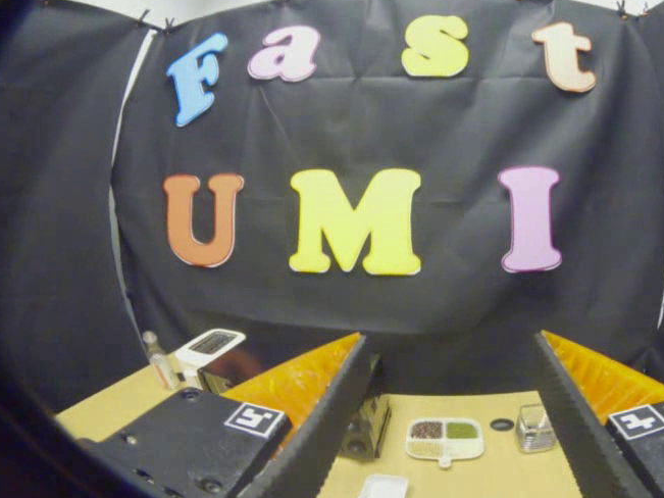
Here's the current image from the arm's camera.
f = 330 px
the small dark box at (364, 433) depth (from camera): 47.9 centimeters
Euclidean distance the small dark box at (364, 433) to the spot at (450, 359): 42.6 centimeters
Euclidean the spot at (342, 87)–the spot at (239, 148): 36.7 centimeters
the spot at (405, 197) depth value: 81.4 centimeters
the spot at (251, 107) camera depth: 91.5 centimeters
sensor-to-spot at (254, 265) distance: 94.3 centimeters
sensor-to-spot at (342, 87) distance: 82.7 centimeters
